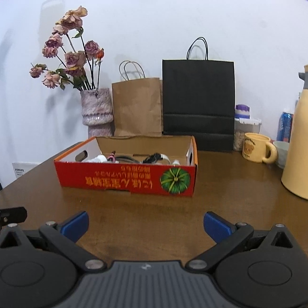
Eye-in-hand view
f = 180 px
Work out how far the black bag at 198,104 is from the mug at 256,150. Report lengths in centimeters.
Roughly 25 centimeters
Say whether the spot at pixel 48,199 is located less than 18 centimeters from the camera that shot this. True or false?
False
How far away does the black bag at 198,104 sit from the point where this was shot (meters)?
Roughly 0.58 meters
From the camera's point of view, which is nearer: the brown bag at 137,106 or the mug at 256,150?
The mug
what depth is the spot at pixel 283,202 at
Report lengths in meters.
Roughly 0.30 meters
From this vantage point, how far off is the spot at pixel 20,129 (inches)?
Roughly 36 inches
